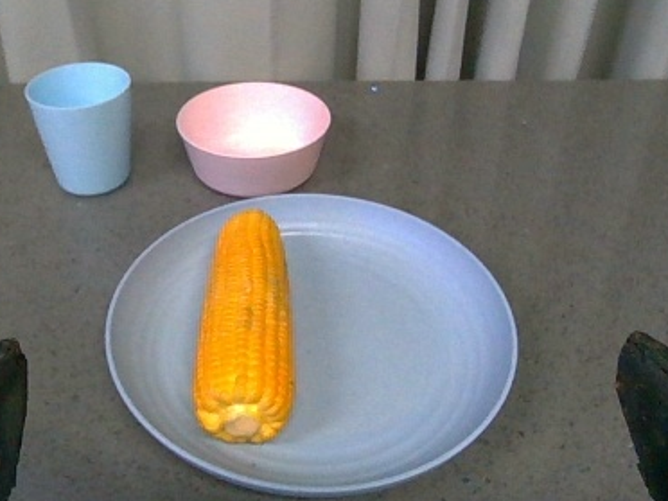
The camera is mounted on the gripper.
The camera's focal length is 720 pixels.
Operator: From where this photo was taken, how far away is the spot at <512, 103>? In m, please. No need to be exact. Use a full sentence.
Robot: Measured from the camera, the spot at <512, 103> is 0.68 meters away.
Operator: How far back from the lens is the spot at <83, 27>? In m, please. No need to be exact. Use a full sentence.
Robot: In this image, the depth of the spot at <83, 27> is roughly 0.65 meters.
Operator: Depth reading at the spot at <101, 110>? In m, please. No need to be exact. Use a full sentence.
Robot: From the lens, the spot at <101, 110> is about 0.48 meters away.
